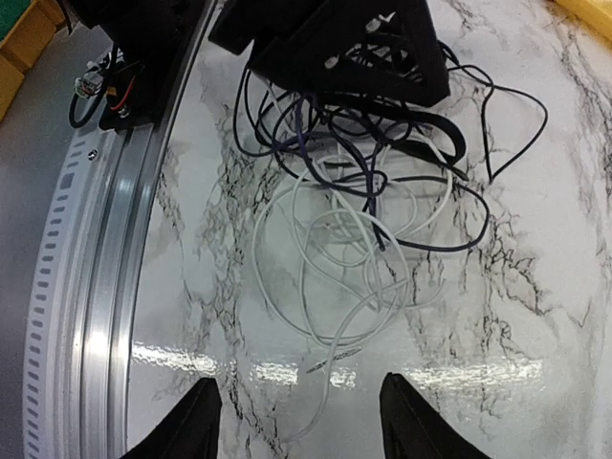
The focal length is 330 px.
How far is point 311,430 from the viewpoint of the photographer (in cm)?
13.9

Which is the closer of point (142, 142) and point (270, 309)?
point (270, 309)

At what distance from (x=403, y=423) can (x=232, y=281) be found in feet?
0.397

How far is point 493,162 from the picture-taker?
163 millimetres

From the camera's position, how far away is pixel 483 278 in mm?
145

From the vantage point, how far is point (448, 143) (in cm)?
17.4

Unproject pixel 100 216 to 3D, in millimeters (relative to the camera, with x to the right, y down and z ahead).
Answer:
(-148, -8, 217)

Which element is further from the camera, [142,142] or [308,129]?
[142,142]

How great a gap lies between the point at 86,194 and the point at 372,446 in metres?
0.264

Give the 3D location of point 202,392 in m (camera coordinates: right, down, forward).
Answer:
(-0.027, 0.046, 0.081)

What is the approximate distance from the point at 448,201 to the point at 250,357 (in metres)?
0.132

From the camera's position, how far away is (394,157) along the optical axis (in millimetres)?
178

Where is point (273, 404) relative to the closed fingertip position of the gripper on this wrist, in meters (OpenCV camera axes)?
(-0.013, 0.036, 0.054)

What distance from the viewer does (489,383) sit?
12.7 cm

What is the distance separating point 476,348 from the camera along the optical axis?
13.5 cm

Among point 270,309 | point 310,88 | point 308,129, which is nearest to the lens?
point 310,88

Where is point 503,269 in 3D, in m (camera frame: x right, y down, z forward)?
(0.104, 0.021, 0.144)

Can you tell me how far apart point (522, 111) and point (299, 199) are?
155 mm

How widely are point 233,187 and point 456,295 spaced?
13.8 centimetres

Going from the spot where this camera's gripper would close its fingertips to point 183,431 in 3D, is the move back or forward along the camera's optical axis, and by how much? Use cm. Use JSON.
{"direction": "back", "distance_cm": 2.9}

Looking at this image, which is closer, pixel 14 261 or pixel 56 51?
pixel 14 261

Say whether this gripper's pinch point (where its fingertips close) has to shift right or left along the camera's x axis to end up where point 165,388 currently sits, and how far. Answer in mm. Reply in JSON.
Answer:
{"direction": "left", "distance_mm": 76}

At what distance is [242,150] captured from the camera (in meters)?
0.204

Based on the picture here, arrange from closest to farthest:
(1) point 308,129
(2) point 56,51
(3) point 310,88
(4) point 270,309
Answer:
(3) point 310,88
(4) point 270,309
(1) point 308,129
(2) point 56,51

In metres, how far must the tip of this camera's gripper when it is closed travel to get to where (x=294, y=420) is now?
0.065

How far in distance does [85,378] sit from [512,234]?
27.6cm

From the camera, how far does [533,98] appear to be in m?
0.170
